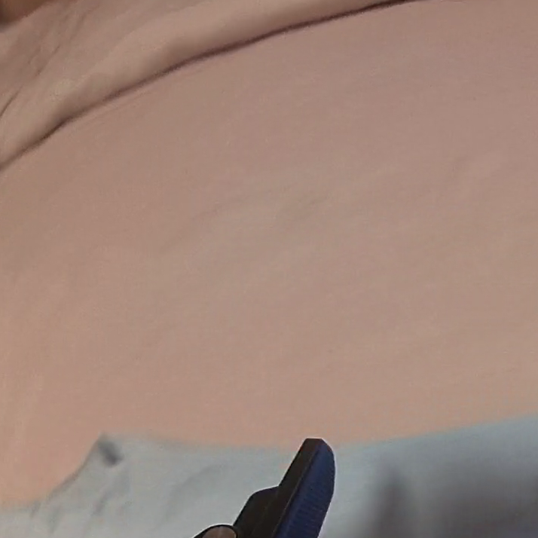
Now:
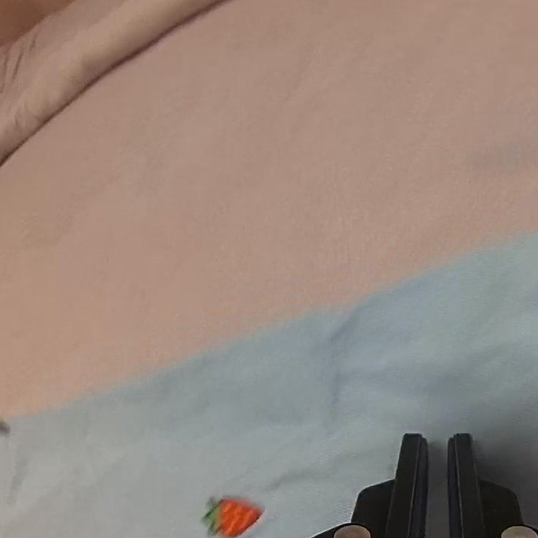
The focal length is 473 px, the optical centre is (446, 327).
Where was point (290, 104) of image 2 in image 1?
[473, 194]
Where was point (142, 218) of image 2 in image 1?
[307, 275]
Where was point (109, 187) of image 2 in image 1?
[242, 221]
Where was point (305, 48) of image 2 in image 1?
[468, 125]
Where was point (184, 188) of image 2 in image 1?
[361, 257]
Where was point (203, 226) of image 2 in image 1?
[401, 311]
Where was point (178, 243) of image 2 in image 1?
[370, 321]
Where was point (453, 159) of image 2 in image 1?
out of view
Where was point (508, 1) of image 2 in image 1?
out of view
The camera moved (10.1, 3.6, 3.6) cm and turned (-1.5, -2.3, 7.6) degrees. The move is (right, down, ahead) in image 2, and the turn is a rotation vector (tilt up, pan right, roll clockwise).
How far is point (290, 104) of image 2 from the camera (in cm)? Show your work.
In image 1: (473, 194)
Lens distortion: too large to triangulate
Depth ≈ 22.9 cm
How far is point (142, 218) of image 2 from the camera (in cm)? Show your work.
In image 1: (307, 275)
Lens distortion: too large to triangulate
Depth ≈ 22.3 cm
